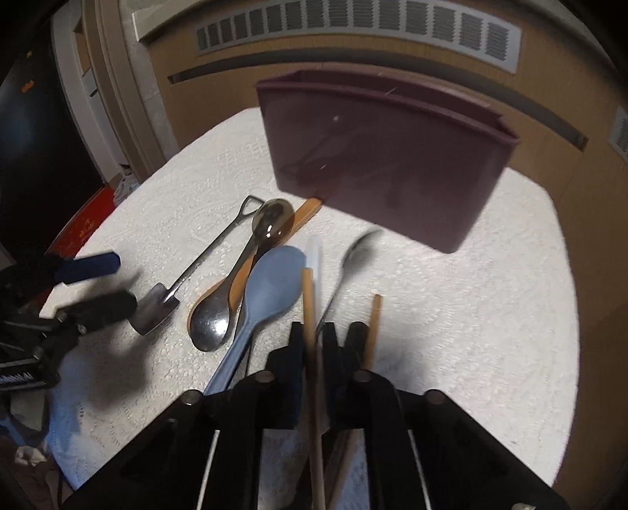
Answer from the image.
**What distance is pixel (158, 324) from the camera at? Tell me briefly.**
It's 144 millimeters away.

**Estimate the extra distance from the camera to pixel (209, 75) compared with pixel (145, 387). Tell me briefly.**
Something like 248 millimeters.

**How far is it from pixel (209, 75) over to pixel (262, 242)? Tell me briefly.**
Best guess: 479 millimeters.

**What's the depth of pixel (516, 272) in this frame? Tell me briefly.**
That's 153 millimeters.

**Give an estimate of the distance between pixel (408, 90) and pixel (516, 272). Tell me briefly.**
That's roughly 177 millimeters.

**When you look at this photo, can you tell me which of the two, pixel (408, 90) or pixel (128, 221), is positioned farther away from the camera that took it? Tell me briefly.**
Pixel (128, 221) is the more distant one.

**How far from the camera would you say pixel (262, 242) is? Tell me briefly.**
176 millimeters from the camera.

